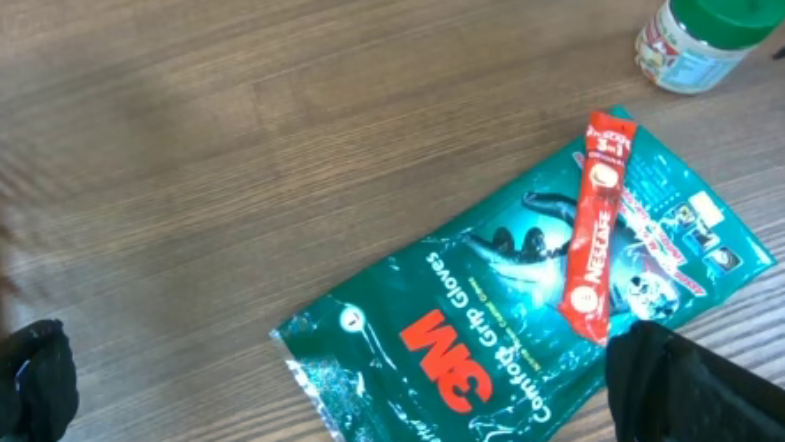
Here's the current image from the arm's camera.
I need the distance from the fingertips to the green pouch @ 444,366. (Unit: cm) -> The green pouch @ 444,366 is 26 centimeters away.
